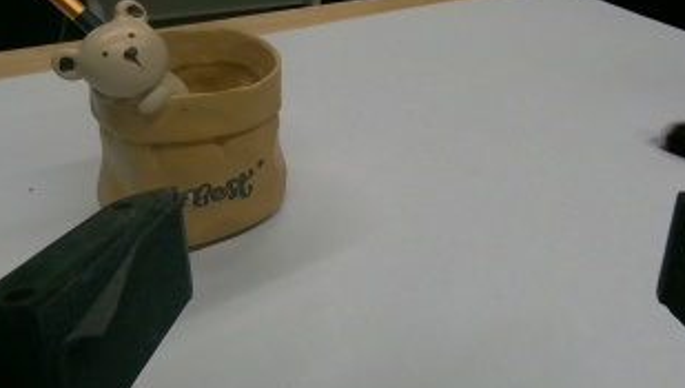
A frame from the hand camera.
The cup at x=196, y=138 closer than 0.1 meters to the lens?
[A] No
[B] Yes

A

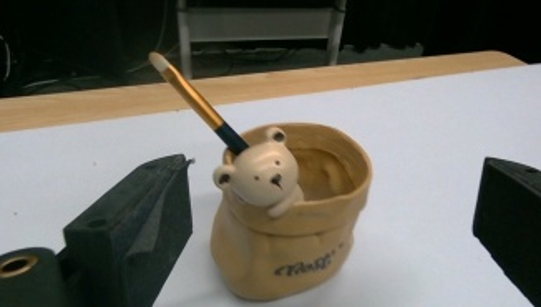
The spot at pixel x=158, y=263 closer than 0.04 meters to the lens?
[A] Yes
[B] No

B

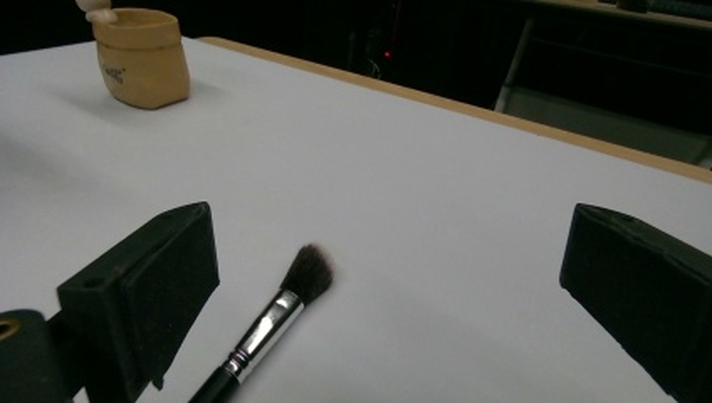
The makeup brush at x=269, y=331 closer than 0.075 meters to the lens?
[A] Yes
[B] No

B

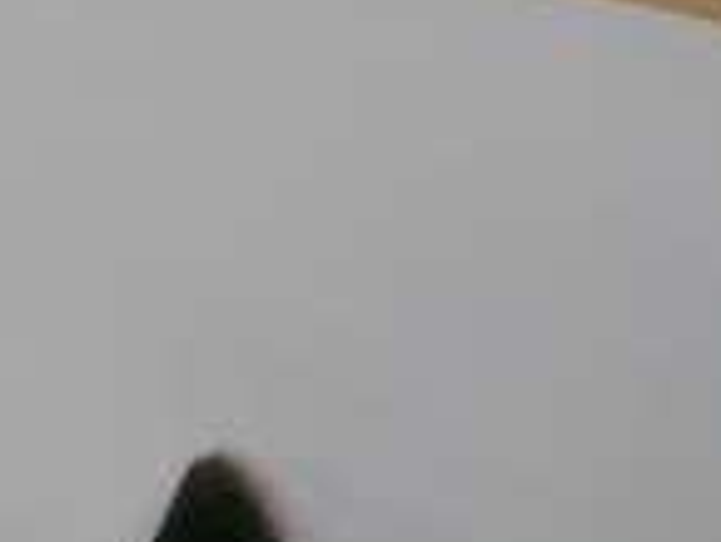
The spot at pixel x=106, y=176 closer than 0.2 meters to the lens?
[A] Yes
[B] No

B

